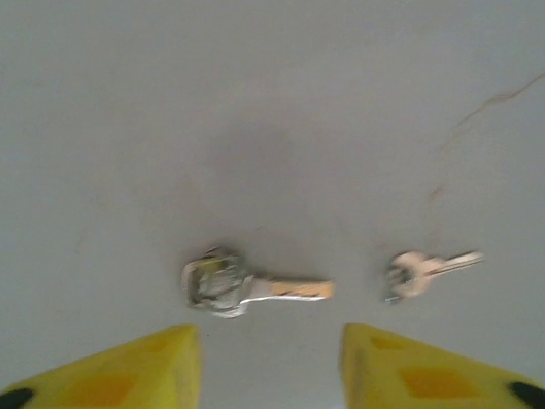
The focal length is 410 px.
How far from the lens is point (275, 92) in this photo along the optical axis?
0.452ft

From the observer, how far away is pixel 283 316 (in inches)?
5.85

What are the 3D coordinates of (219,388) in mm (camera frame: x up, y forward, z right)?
(-68, 151, -20)

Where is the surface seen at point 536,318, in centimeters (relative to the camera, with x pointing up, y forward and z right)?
(-4.3, 15.5, 10.0)

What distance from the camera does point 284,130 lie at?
140 mm

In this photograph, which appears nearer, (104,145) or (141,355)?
(141,355)

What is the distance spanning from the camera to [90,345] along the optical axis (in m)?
0.145

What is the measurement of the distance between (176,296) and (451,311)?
0.333 feet

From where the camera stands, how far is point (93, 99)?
0.134 m

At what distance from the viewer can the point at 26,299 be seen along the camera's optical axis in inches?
5.58

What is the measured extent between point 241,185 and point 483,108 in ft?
0.295

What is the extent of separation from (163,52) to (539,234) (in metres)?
0.150

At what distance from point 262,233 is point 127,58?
75 millimetres

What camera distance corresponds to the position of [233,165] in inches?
5.52

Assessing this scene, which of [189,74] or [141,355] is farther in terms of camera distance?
[189,74]

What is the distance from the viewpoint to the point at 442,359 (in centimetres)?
7.4

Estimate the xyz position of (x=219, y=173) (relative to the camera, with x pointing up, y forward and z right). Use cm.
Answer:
(1.1, 14.0, -1.8)

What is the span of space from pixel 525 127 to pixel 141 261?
0.476 feet

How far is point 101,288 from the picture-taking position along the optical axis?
0.469ft

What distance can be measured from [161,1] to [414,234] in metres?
0.119

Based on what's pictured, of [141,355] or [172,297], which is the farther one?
[172,297]
